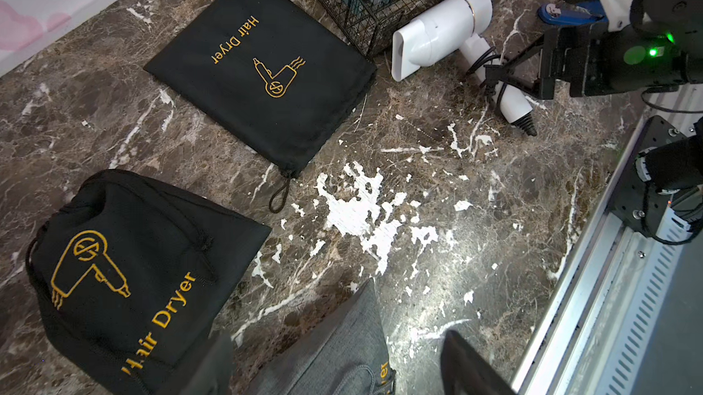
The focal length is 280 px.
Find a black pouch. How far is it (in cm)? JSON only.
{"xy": [138, 259], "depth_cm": 25.1}
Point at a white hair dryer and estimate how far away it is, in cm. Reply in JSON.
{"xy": [448, 29], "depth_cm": 38.4}
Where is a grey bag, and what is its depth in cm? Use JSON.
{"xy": [322, 391], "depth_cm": 23.2}
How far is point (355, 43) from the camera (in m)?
0.43
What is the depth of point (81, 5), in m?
0.40
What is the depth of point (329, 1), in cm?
44.8
